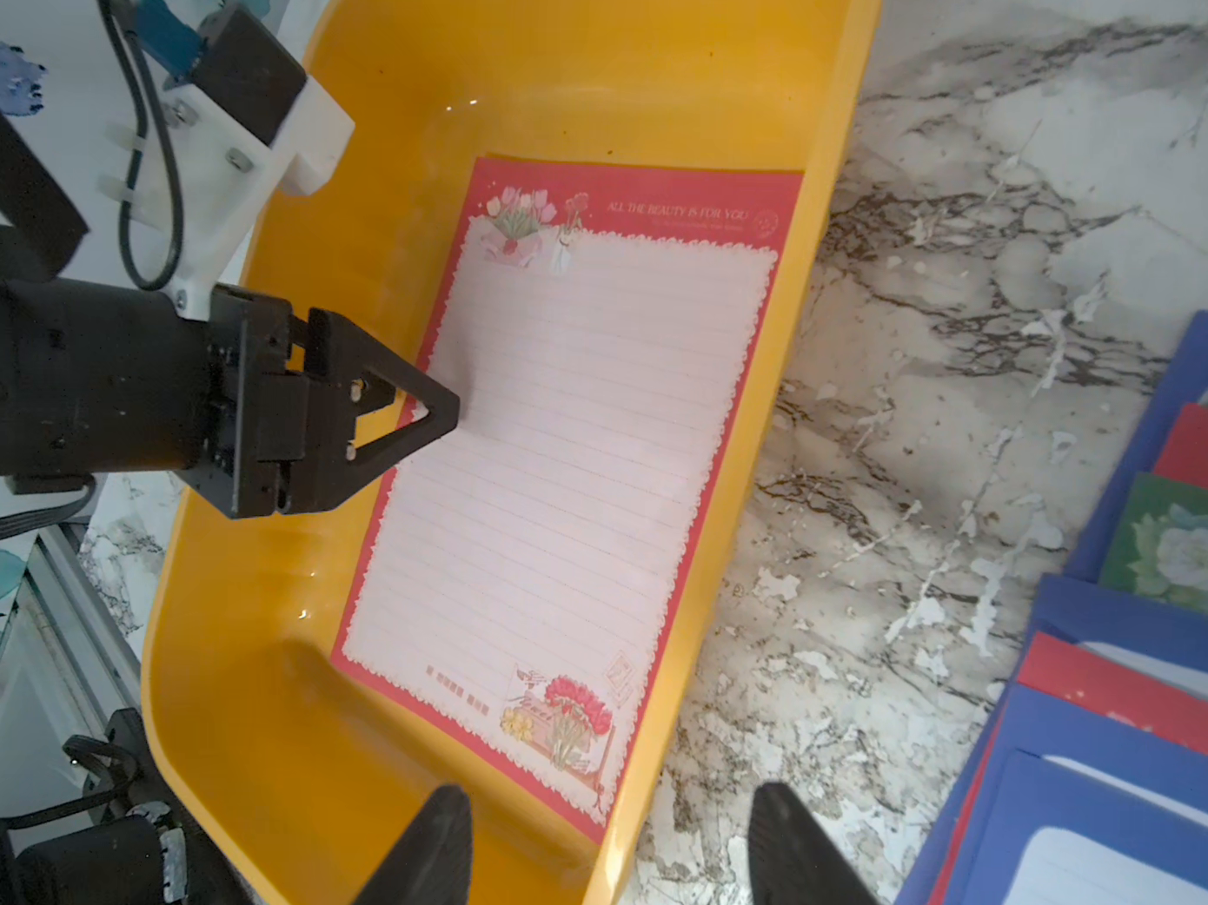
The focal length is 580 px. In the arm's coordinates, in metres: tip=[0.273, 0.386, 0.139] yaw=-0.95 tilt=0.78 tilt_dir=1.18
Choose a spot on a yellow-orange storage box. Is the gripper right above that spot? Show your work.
Yellow-orange storage box: pixel (568, 62)
Spot straight below the gripper: (764, 704)
Gap right in the image ~ -0.068 m
Gap up in the image ~ 0.250 m
Image right, in the arm's axes = (cos(yaw), sin(yaw)) = (cos(-0.95), sin(-0.95)) = (0.582, -0.813)
Image up, in the arm's axes = (-sin(yaw), cos(yaw)) = (0.813, 0.582)
Move = gap right * image right + gap up * image up = -0.068 * (0.582, -0.813) + 0.250 * (0.813, 0.582) = (0.164, 0.201) m
Goal = tip + move = (0.273, 0.386) + (0.164, 0.201) = (0.437, 0.587) m
Length of the move = sqrt(0.164**2 + 0.201**2) = 0.259 m
Lined up (within 0.02 m)? 0.259 >= 0.02, so no
